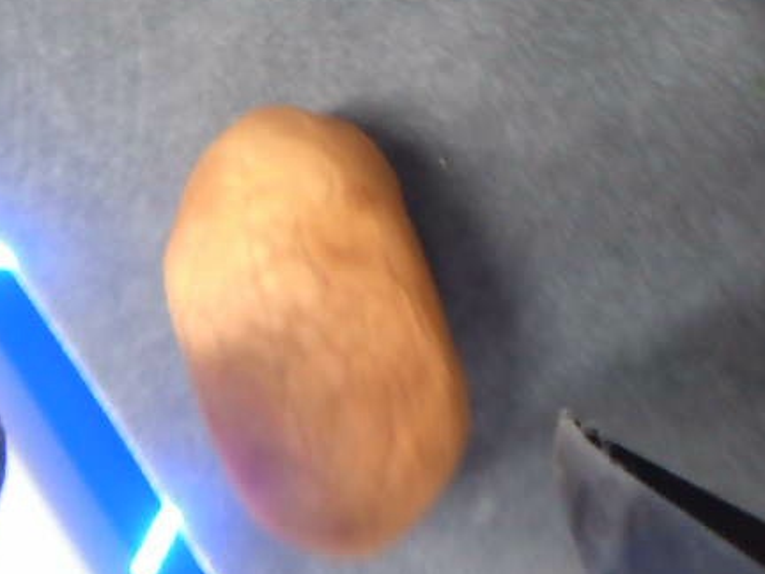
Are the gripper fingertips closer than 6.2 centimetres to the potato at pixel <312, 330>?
Yes.
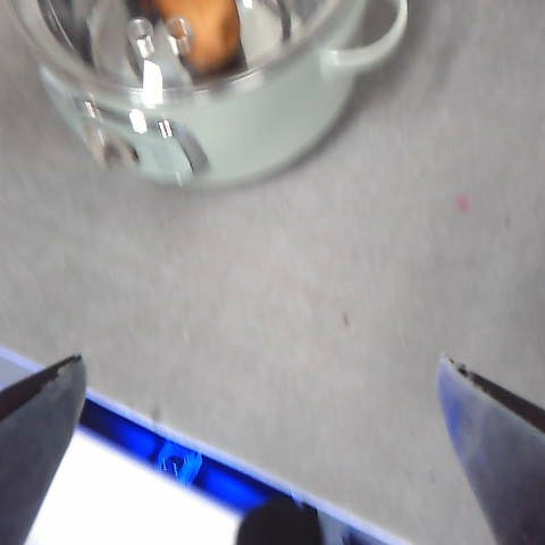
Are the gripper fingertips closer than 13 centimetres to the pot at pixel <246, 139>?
No.
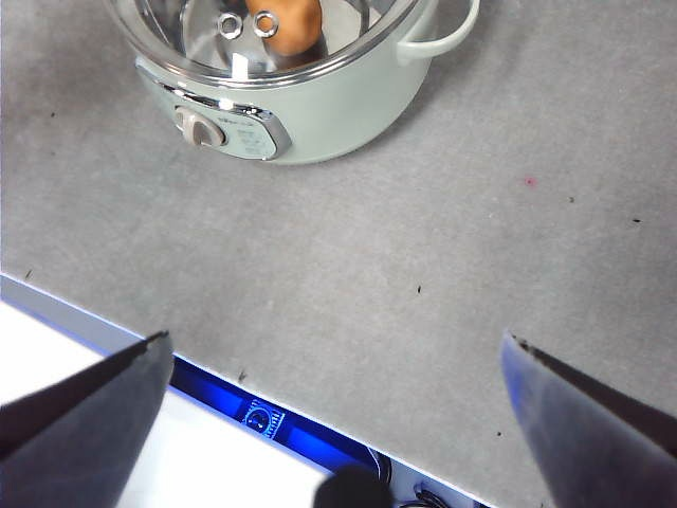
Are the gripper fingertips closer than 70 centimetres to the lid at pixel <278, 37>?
Yes.
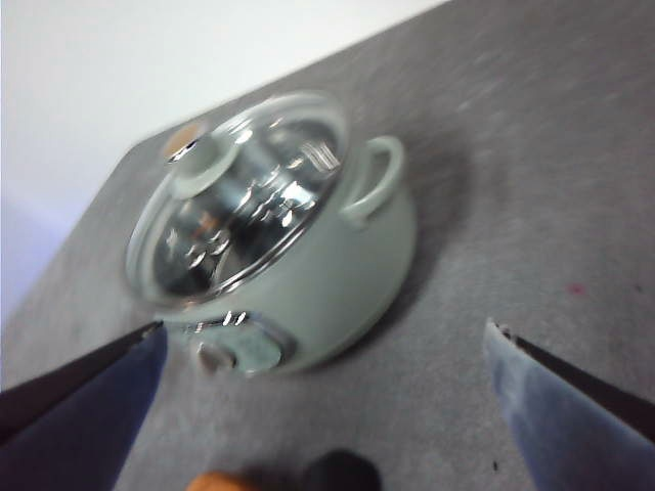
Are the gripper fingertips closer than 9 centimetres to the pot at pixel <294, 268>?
No.
